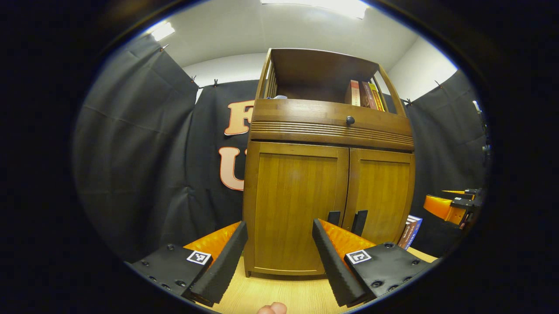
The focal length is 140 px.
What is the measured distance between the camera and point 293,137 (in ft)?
1.262

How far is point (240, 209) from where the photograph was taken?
933 millimetres

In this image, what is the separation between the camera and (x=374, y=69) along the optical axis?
0.504m

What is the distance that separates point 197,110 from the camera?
0.986 m

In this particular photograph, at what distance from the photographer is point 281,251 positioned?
34.8 cm

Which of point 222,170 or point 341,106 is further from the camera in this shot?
point 222,170

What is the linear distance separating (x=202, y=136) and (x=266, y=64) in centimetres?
77.8

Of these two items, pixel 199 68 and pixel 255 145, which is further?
pixel 199 68

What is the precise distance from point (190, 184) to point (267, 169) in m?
0.834

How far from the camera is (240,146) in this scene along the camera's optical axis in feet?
3.134

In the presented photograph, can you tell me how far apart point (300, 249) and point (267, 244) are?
0.339 ft

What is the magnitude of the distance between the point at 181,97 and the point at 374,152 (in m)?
1.301

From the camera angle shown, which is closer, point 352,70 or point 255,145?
point 255,145

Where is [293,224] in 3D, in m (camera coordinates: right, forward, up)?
(0.043, 0.355, -0.210)

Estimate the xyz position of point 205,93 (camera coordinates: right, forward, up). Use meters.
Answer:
(-0.681, 1.038, 0.688)

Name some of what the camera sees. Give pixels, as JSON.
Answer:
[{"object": "wall", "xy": [419, 70]}]

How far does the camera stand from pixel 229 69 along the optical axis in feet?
3.904

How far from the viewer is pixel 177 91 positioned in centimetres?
76.0
